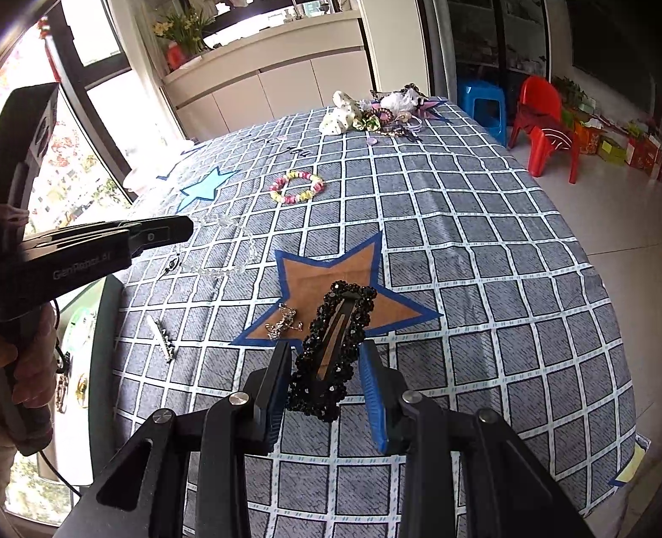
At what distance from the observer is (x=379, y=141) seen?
0.374m

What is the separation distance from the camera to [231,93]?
1.140 meters

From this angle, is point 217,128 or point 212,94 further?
point 217,128

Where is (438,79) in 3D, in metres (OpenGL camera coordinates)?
(0.548, 0.968, -0.980)

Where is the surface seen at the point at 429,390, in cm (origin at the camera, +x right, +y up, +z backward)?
(6.6, -7.9, -15.1)

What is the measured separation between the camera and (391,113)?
16.04 inches

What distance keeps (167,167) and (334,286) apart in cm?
68.5

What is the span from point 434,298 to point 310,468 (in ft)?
0.506

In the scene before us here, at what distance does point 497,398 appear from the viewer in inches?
5.25

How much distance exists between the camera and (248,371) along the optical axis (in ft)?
0.607

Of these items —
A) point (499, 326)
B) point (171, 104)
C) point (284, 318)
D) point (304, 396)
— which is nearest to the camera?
point (304, 396)

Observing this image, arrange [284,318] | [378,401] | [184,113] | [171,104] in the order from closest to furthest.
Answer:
[378,401] < [284,318] < [171,104] < [184,113]

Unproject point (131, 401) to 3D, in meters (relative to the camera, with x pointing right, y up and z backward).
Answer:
(-0.201, -0.130, -0.179)

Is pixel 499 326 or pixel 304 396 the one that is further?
pixel 499 326

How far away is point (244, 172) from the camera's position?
399mm

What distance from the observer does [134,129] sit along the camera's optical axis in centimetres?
101.8

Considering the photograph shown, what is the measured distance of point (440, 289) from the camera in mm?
197

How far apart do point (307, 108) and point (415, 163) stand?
1236mm

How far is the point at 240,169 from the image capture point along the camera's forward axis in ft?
1.358

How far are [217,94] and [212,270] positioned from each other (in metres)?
1.410

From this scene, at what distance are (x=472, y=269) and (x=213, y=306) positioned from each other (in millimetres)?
239

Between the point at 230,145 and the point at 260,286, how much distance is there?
443 mm

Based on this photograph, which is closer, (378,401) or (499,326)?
(378,401)
